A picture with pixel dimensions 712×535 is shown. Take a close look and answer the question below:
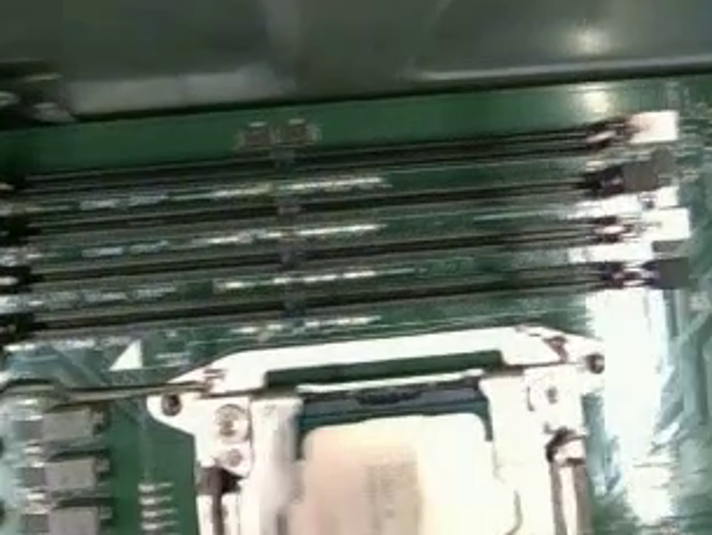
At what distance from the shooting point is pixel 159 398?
201mm

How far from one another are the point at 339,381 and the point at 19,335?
70 mm

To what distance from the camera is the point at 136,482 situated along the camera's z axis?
20.2cm

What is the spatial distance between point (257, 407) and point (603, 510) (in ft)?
0.263

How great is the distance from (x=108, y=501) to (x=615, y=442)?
0.368ft

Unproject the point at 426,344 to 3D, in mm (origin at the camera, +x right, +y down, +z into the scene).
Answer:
(15, 17, 205)

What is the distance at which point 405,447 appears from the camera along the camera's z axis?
0.197 m

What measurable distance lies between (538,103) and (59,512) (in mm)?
136

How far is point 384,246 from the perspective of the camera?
0.671 feet

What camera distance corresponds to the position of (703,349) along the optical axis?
21.0 cm

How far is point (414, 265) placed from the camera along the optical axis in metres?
0.205

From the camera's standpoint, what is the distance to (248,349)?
20.2 cm

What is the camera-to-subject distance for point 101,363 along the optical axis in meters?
0.201

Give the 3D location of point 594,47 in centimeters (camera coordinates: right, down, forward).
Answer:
(4.9, -4.5, 19.0)

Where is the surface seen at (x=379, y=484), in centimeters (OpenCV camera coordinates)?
(0.5, 4.5, 19.7)

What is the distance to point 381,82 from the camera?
199 mm

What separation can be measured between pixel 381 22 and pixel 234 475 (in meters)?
0.101

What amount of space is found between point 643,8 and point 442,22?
1.39 inches
